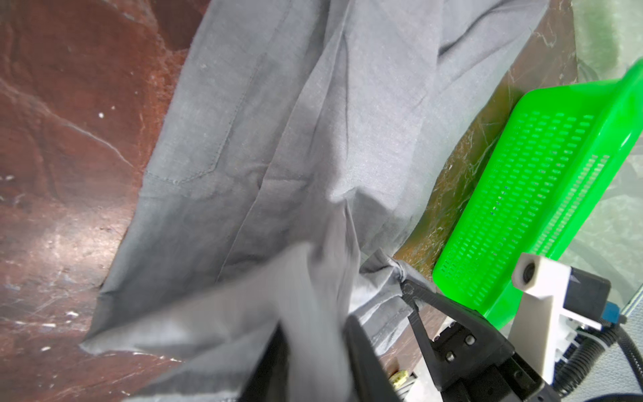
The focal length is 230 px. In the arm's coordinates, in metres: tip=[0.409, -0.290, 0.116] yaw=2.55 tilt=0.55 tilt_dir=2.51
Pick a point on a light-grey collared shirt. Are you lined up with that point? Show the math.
Light-grey collared shirt: at (278, 139)
Where the gripper would land: (252, 224)
Offset right in the picture ≈ 0.025 m
Offset up in the picture ≈ 0.052 m
Picture right, in the arm's axes = (cos(yaw), sin(yaw)) = (cos(2.55), sin(2.55)) = (-0.830, 0.558)
Picture up, in the arm's axes = (-sin(yaw), cos(yaw)) = (-0.558, -0.830)
Move = offset right × picture right + offset up × picture up = 0.025 × (-0.830, 0.558) + 0.052 × (-0.558, -0.830) = (-0.050, -0.029) m
Goal = tip + move = (0.409, -0.290) + (-0.050, -0.029) = (0.359, -0.319) m
Length of the move = √((-0.050)² + (-0.029)²) = 0.058 m
Lined up (within 0.02 m)? 0.058 ≥ 0.02, so no
